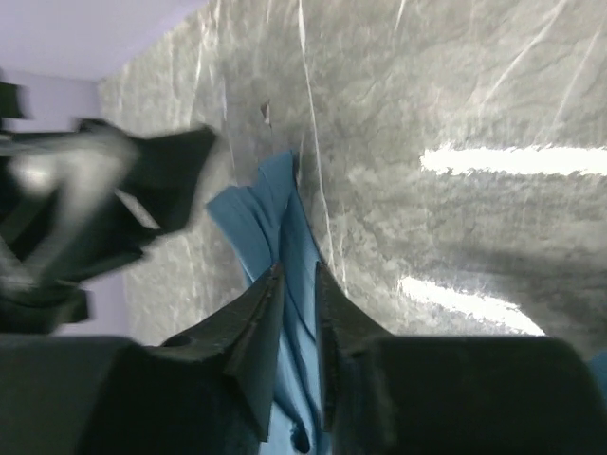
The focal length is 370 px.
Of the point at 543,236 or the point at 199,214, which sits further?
the point at 199,214

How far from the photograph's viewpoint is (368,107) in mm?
176

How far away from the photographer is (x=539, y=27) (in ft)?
0.384

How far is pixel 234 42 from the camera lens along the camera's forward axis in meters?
0.259

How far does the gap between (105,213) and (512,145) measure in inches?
6.49

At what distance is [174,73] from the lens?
34.9 centimetres

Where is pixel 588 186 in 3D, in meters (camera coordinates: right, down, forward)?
(0.086, -0.012, 0.113)

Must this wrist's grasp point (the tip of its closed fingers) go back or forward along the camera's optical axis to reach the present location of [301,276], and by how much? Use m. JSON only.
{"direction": "forward", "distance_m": 0.078}

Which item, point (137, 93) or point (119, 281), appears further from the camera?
point (119, 281)

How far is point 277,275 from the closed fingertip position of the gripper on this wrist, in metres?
0.010

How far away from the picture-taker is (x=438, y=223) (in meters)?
0.156

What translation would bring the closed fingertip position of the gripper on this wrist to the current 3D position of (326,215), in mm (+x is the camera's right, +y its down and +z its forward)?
(14, -24, 61)

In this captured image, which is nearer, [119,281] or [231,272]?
[231,272]

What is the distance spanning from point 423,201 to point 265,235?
0.297ft

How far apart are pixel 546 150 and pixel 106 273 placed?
209 millimetres

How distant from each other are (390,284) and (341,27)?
128 millimetres

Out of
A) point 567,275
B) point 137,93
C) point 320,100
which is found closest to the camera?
point 567,275

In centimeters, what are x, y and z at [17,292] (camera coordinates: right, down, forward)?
(-16.6, 3.8, 20.8)

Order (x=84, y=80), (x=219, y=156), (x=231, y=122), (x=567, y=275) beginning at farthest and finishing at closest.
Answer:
(x=84, y=80) → (x=219, y=156) → (x=231, y=122) → (x=567, y=275)

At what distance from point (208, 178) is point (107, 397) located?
301mm

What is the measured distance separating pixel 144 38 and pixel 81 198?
295 millimetres

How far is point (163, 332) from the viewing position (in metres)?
0.515

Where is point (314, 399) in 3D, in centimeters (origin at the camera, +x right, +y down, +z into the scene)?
(0.2, 11.0, 23.5)

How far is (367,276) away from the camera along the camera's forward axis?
19.2 cm

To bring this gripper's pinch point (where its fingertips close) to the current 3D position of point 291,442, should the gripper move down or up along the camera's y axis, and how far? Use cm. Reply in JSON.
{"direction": "down", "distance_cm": 12.5}

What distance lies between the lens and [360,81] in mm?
177

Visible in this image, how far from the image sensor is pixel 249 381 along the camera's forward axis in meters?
0.091
